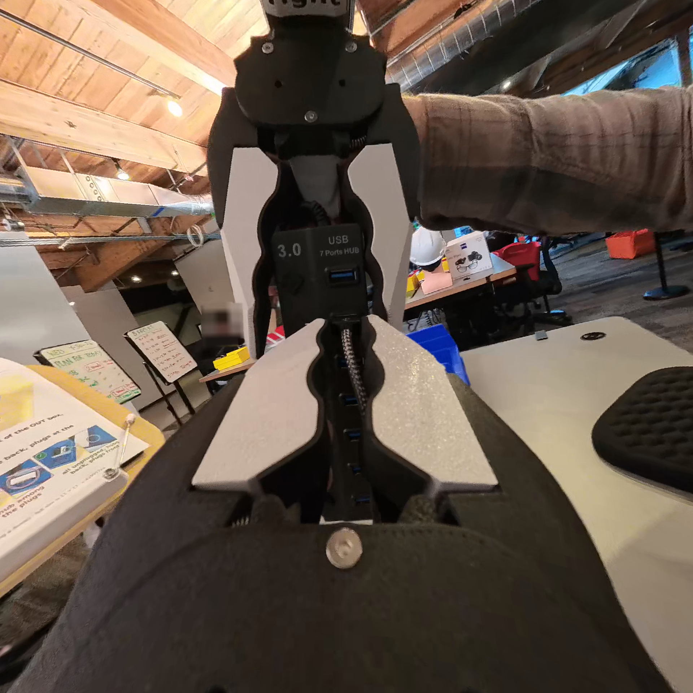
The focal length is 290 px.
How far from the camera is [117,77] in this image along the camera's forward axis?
260.9 cm

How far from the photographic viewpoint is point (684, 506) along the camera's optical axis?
0.23 m

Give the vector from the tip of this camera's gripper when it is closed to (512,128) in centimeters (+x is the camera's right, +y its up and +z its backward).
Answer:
(12.1, 14.8, -6.9)

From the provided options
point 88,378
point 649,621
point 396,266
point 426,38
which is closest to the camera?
point 396,266

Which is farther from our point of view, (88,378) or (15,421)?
(88,378)

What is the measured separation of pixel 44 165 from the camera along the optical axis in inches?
113.63

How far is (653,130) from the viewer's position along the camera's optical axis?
21.1 cm

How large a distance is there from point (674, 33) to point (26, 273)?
378.40 inches

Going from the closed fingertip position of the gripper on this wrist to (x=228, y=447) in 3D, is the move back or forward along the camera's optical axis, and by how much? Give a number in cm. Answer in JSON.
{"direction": "back", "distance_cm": 7.2}

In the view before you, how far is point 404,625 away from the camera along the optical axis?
4.1 cm

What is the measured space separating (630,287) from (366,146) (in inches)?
143.31

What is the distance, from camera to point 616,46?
14.972ft

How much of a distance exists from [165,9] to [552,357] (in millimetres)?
3588

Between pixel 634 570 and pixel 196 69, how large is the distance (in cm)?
361.1

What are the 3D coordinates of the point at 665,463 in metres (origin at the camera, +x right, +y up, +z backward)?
(0.269, -0.099, -0.245)

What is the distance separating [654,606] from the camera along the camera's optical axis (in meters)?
0.18

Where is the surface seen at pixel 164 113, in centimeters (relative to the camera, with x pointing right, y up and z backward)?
(-203.0, 258.8, -323.5)

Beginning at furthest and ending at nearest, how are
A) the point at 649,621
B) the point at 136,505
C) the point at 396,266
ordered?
the point at 649,621 → the point at 396,266 → the point at 136,505

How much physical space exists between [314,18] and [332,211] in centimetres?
8.4

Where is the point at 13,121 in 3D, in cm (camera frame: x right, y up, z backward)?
(-257.1, 173.5, -224.5)

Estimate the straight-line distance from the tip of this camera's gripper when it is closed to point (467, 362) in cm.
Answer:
53.5

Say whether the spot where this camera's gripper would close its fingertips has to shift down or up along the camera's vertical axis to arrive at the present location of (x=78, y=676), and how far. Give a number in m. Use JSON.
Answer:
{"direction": "down", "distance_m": 0.053}

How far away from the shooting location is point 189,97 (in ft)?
10.32

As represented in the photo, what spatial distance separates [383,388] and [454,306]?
6.066 feet

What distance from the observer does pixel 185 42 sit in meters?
2.34

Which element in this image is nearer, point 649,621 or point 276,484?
point 276,484

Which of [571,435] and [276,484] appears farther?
[571,435]
